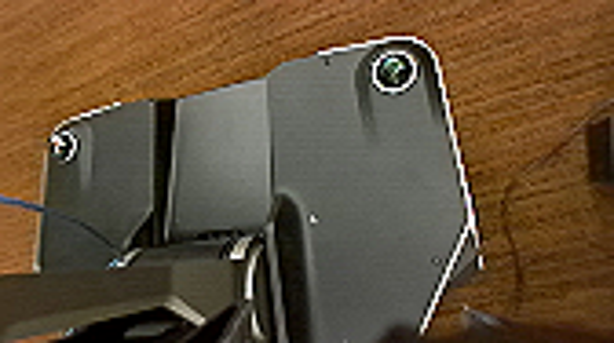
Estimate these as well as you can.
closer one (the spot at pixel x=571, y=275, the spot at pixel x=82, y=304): spot at pixel x=82, y=304
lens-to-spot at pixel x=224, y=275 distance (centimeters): 30.2
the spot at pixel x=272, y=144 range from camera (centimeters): 44.0
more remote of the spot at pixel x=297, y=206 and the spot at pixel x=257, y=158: spot at pixel x=257, y=158
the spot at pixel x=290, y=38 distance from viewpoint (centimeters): 72.5
